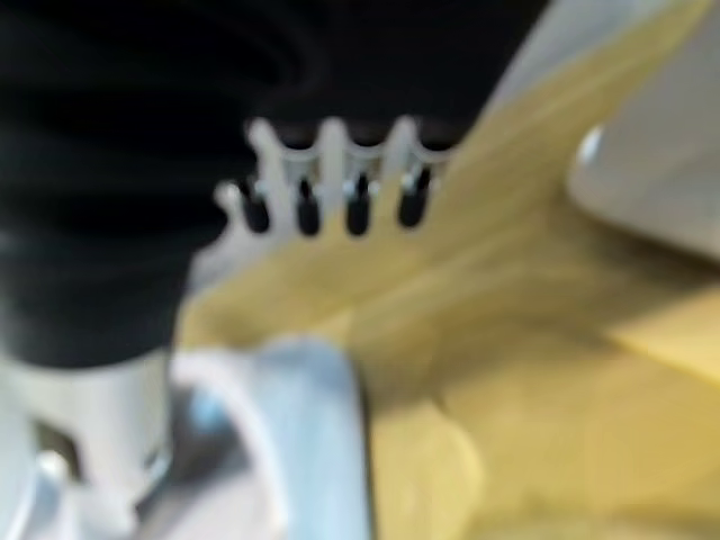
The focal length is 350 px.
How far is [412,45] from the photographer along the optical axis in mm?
64

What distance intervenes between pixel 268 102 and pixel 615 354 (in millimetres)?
175

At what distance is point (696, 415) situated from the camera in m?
0.123

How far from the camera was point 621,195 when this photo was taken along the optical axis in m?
0.199

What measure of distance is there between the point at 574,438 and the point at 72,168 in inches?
6.85

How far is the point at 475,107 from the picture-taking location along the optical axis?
0.083m

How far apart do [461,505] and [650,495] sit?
6.4 centimetres

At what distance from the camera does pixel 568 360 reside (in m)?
0.168

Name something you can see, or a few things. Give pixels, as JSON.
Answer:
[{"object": "slipper", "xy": [281, 428]}]

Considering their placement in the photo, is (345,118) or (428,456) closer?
(345,118)

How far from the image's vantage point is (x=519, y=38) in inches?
2.65

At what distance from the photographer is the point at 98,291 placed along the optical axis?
0.220 ft

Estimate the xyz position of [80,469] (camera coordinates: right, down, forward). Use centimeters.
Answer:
(-9.3, 6.5, 12.6)

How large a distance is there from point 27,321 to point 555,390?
0.185 metres

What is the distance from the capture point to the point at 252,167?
6.9 centimetres

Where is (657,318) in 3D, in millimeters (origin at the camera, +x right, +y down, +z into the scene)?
(142, 14, 161)

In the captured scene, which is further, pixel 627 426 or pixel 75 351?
pixel 627 426

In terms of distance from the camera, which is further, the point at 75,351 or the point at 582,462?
the point at 582,462
